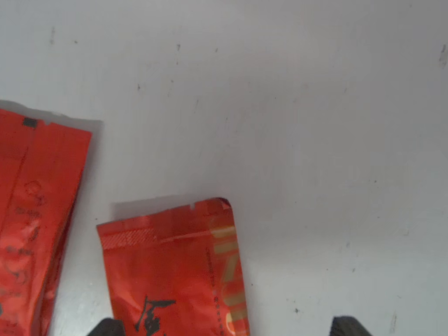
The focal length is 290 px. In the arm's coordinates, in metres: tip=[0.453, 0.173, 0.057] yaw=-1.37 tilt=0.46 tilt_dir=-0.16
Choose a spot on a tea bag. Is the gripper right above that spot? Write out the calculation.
Tea bag: pixel (177, 309)
Spot straight below the gripper: (197, 281)
Error right in the image ≈ -0.008 m
Error up in the image ≈ -0.010 m
Image right, in the arm's axes = (cos(yaw), sin(yaw)) = (cos(-1.37), sin(-1.37)) = (0.199, -0.980)
Image up, in the arm's axes = (-sin(yaw), cos(yaw)) = (0.980, 0.199)
Move = error right × image right + error up × image up = -0.008 × (0.199, -0.980) + (-0.010) × (0.980, 0.199) = (-0.011, 0.006) m
Goal = tip + move = (0.453, 0.173) + (-0.011, 0.006) = (0.442, 0.179) m
Length of the move = √((-0.011)² + 0.006²) = 0.013 m
Lined up (within 0.02 m)? 0.013 < 0.02, so yes
